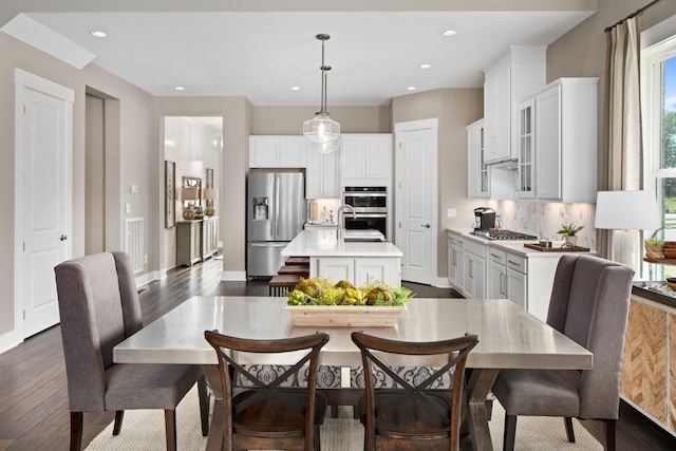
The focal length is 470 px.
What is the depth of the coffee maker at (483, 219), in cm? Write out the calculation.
Edges: (485, 207), (485, 231)
True size ≈ 30.3 cm
Size in the image = 231 - 207 = 24 px
Distance from the camera = focal length · true size / size in the image = 470 · 30.3 / 24 = 593.4 cm
